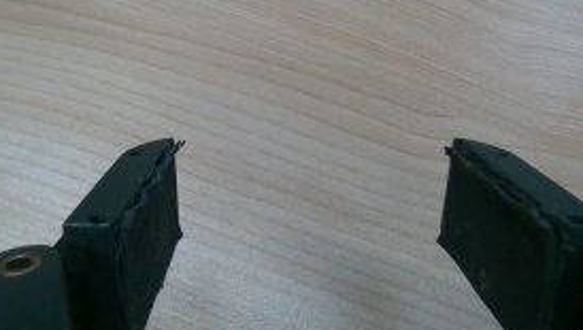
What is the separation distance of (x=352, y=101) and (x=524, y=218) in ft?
0.32

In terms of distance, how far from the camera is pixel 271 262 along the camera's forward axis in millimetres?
136

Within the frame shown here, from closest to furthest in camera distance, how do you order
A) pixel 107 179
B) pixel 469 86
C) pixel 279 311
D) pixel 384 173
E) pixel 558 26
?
pixel 107 179
pixel 279 311
pixel 384 173
pixel 469 86
pixel 558 26

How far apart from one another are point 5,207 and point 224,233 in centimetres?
6.7

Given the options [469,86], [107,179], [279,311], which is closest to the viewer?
[107,179]

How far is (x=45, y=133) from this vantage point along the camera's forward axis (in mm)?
150

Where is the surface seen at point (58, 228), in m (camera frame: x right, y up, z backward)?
(-0.069, -0.019, -0.134)

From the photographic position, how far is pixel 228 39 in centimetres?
17.8

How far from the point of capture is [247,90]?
16.6cm

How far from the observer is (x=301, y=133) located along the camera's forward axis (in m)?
0.16

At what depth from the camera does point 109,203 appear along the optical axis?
0.228ft

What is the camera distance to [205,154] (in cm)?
15.1

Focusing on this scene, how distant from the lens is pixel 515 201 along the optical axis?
79 mm

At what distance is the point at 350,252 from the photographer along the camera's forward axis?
139mm

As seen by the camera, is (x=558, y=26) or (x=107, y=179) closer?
(x=107, y=179)

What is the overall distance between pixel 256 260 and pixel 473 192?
0.07 meters

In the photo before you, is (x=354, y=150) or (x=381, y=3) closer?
(x=354, y=150)

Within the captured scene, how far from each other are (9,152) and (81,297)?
0.335 ft

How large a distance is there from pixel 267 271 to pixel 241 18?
10.4 cm

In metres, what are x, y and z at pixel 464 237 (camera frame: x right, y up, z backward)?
(0.035, -0.015, -0.096)

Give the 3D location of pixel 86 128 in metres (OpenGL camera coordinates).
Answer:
(-0.069, 0.012, -0.152)

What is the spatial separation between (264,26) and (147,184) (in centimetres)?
12.0

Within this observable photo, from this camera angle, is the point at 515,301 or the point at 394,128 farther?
the point at 394,128
